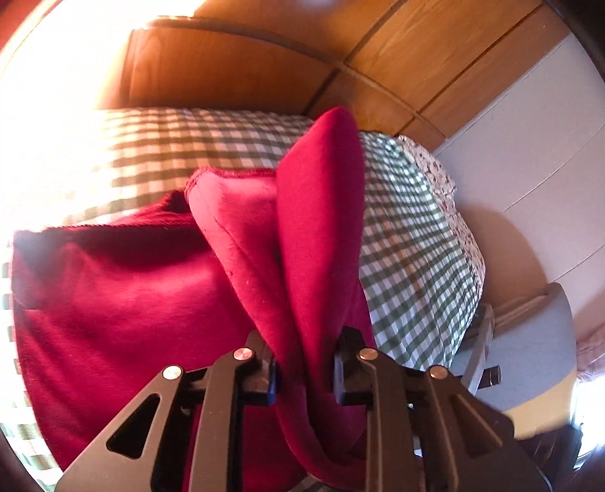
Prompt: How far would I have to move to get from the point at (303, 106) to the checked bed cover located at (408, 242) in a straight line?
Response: 13.8 inches

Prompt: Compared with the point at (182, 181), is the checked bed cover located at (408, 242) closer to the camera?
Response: Nope

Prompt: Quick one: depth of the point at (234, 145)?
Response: 10.6 inches

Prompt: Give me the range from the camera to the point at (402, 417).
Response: 1.9 inches

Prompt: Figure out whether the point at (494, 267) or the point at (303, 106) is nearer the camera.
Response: The point at (303, 106)

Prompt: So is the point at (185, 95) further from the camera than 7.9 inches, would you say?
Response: Yep

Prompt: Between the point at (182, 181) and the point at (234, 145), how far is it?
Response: 3.9 inches

